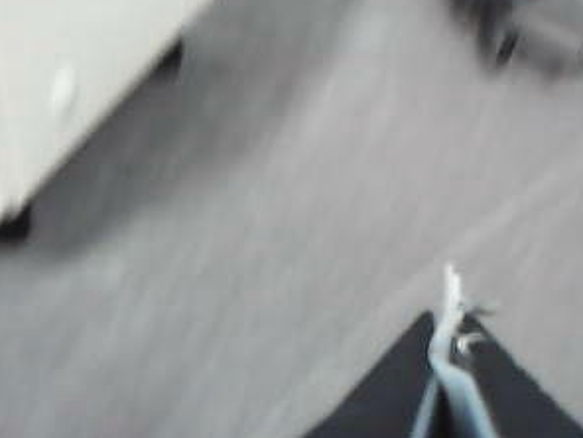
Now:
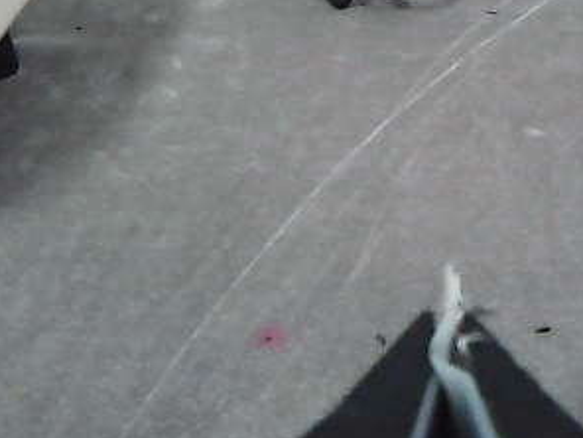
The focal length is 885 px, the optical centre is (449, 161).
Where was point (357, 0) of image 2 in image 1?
[512, 62]
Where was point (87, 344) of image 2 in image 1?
[196, 367]
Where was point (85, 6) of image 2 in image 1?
[253, 16]
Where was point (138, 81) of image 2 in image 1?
[289, 104]
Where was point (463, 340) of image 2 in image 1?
on the gripper
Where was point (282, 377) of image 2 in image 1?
out of view
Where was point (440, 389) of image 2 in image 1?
on the gripper
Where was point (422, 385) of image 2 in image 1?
on the gripper
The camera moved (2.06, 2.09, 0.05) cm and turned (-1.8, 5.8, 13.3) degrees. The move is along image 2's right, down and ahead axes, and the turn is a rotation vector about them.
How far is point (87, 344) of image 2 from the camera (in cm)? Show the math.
In image 1: (196, 367)
Lens distortion: small
Without the rotation = (196, 367) rotated by (1.8, -5.8, -13.3) degrees = (152, 408)
Shift in x = 152 − 87 = 65 px
Pixels from centre = 152 − 449 = -297 px
Depth = (focal length × move right − pixels from centre × move ahead) / shift = (885 × 2.06 − (-297) × 0.05) / 65 = (1823.1 − (-14.85)) / 65 = 1837.95 / 65 = 28.3 cm
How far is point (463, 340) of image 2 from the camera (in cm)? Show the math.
In image 1: it moves with the camera, so can't triangulate
Depth ≈ 11.5 cm
